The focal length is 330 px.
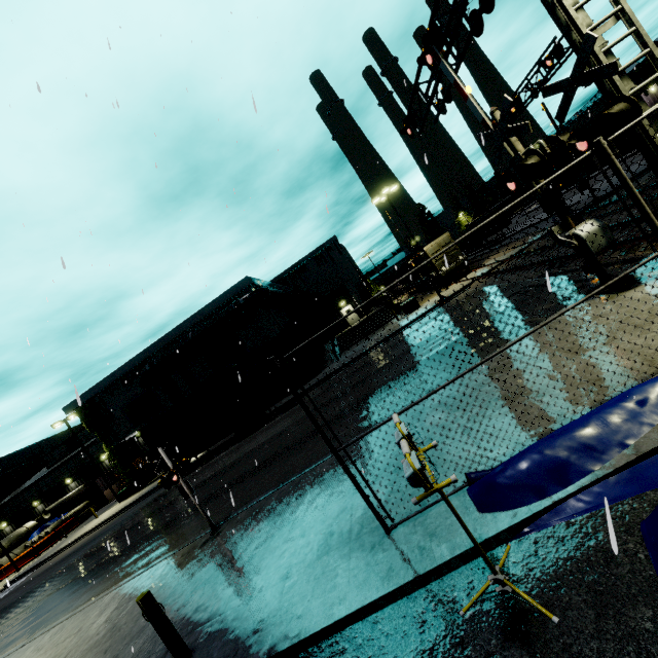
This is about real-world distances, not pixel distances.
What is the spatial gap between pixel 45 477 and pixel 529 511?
58.7 metres

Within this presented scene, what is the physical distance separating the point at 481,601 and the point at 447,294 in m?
23.5

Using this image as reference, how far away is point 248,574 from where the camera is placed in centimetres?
618

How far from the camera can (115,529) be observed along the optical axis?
21.5 metres

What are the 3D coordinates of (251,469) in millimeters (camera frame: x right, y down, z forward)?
(-3379, 6109, 14320)

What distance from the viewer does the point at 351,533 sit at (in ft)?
17.7

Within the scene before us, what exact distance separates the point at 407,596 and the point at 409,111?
15.0 metres

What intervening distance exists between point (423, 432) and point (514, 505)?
10.4 feet

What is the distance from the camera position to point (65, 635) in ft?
29.6

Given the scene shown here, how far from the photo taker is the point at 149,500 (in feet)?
79.8

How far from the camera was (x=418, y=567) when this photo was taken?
3.98 meters

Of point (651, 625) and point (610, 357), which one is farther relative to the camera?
point (610, 357)

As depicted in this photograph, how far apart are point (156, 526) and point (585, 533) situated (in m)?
17.5

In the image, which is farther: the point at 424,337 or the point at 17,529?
the point at 17,529

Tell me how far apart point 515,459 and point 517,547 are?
992mm

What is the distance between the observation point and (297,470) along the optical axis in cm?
1059

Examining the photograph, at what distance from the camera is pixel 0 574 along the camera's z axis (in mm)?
34625

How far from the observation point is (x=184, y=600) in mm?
6738

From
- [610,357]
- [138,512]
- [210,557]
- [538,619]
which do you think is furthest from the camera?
[138,512]

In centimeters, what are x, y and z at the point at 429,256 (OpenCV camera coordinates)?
(908, -657, 2981)

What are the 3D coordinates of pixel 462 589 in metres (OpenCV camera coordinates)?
(1.44, 2.82, 3.56)

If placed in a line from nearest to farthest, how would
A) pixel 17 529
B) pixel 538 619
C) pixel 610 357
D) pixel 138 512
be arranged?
pixel 538 619 → pixel 610 357 → pixel 138 512 → pixel 17 529
